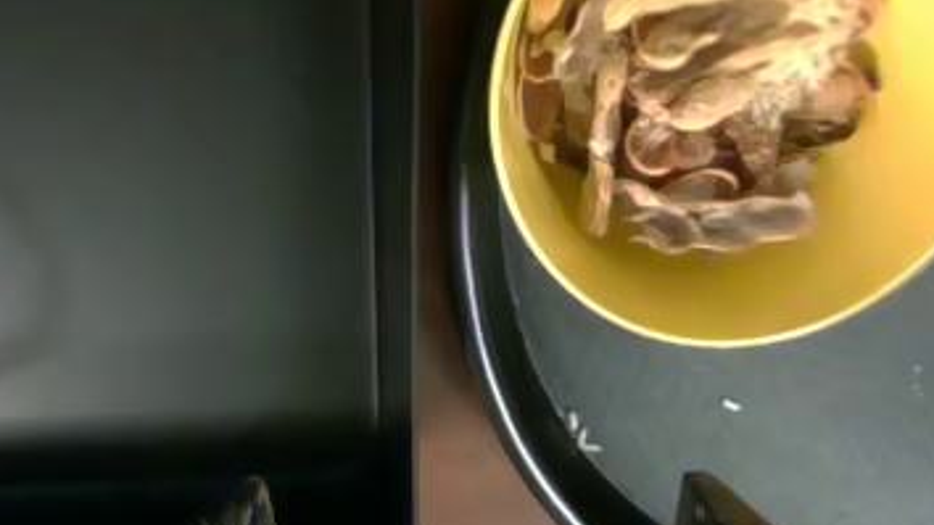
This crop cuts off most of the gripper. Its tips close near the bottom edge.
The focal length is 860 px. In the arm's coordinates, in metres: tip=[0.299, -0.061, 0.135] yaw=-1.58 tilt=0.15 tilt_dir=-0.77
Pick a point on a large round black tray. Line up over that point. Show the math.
Large round black tray: pixel (824, 455)
Spot straight below the gripper: (424, 164)
Offset right in the picture ~ 0.131 m
Offset up in the picture ~ -0.104 m
Picture right, in the arm's axes = (cos(yaw), sin(yaw)) = (cos(-1.58), sin(-1.58)) = (-0.009, -1.000)
Picture up, in the arm's axes = (-sin(yaw), cos(yaw)) = (1.000, -0.009)
Move = offset right * picture right + offset up * picture up = 0.131 * (-0.009, -1.000) + (-0.104) * (1.000, -0.009) = (-0.105, -0.130) m
Goal = tip + move = (0.299, -0.061) + (-0.105, -0.130) = (0.194, -0.191) m
Length of the move = sqrt((-0.105)**2 + (-0.130)**2) = 0.167 m
Already lined up (within 0.02 m)? 0.167 >= 0.02, so no
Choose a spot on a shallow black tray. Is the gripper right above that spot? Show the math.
Shallow black tray: pixel (9, 191)
Spot straight below the gripper: (424, 164)
Offset right in the picture ~ -0.107 m
Offset up in the picture ~ -0.006 m
Picture right, in the arm's axes = (cos(yaw), sin(yaw)) = (cos(-1.58), sin(-1.58)) = (-0.009, -1.000)
Picture up, in the arm's axes = (-sin(yaw), cos(yaw)) = (1.000, -0.009)
Move = offset right * picture right + offset up * picture up = -0.107 * (-0.009, -1.000) + (-0.006) * (1.000, -0.009) = (-0.005, 0.107) m
Goal = tip + move = (0.299, -0.061) + (-0.005, 0.107) = (0.294, 0.046) m
Length of the move = sqrt((-0.005)**2 + 0.107**2) = 0.107 m
Lined up (within 0.02 m)? 0.107 >= 0.02, so no
